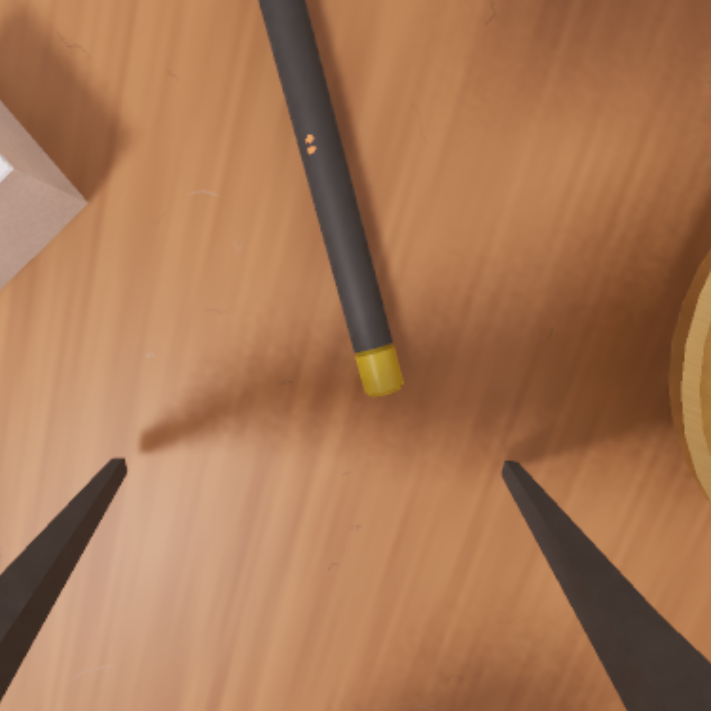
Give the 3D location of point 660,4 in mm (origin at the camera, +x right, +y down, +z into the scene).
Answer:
(58, -66, 98)

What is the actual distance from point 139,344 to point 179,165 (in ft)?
0.129

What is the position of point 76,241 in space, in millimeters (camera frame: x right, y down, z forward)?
(-62, -24, 94)

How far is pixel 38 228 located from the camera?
3.41 inches

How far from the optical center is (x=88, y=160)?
93 mm

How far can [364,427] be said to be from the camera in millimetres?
101

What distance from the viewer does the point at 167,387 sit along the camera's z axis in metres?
0.098

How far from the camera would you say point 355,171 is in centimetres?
9.7

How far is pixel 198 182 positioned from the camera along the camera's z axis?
95 millimetres

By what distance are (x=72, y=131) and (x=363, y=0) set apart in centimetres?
6.5

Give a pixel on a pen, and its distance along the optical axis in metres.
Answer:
(319, 139), 0.087 metres

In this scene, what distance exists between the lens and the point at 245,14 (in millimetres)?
93

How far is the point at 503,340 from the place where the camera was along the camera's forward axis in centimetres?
10.2
